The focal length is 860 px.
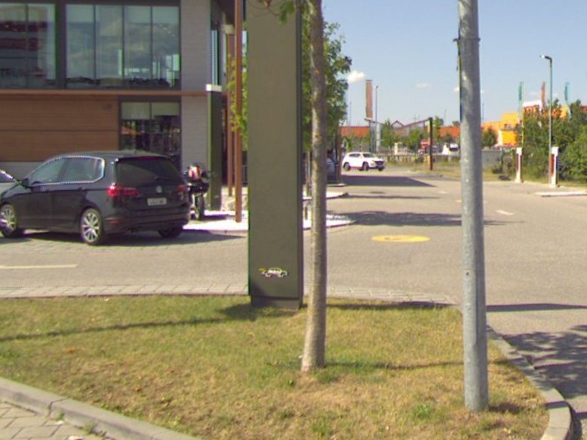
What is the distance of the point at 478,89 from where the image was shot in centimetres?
459

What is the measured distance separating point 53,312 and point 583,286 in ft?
18.3

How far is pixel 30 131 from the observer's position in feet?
131

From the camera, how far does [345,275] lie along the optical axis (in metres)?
10.6

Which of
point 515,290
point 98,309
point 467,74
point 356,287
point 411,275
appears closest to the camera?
point 467,74

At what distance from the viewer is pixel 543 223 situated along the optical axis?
1827cm

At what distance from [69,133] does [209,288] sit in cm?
3153

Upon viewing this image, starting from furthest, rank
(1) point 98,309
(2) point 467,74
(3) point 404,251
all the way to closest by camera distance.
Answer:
(3) point 404,251, (1) point 98,309, (2) point 467,74

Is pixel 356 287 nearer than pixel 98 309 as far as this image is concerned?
No

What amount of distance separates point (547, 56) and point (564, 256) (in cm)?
2900

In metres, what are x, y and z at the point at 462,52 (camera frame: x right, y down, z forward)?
(0.94, -0.89, 4.63)

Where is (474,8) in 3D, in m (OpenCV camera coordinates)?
(1.00, -1.13, 4.57)

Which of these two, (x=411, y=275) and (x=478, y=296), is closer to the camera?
(x=478, y=296)

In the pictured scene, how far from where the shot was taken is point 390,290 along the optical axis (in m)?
9.42

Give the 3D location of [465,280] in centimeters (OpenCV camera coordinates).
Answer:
(205, 70, 1008)

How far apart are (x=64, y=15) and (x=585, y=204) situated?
83.0 ft

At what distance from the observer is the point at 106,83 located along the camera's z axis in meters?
39.9

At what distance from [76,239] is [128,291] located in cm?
730

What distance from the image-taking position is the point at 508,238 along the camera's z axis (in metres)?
15.1

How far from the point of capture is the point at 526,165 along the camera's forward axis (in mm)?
53681

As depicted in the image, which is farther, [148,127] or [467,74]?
[148,127]

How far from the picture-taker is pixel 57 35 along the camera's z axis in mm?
39622

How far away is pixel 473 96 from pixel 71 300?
18.5ft
